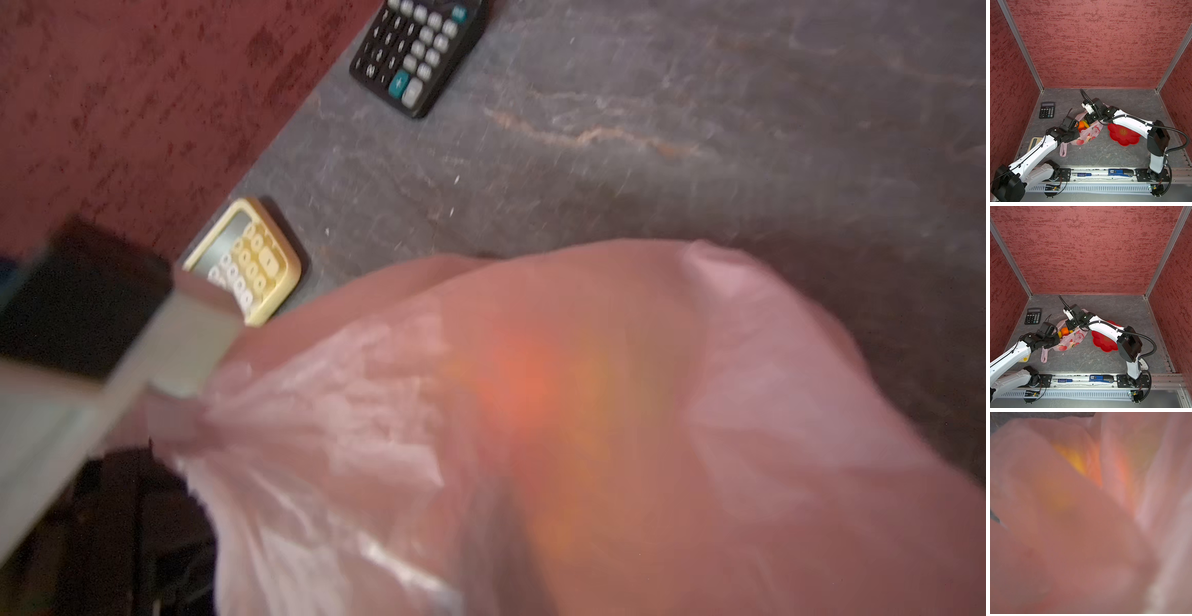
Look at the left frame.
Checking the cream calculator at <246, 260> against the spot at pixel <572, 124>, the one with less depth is the spot at pixel <572, 124>.
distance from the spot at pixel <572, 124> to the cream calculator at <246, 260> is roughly 32.9 cm
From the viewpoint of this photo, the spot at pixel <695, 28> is 26.7 cm away.
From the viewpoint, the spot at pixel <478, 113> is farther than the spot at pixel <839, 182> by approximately 10.4 cm.
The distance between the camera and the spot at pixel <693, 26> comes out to 26.8 cm.
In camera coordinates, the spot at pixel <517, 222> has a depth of 28.2 cm.
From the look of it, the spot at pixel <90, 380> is 8.9 cm from the camera.
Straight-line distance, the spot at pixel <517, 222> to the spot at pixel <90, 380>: 24.4 cm.
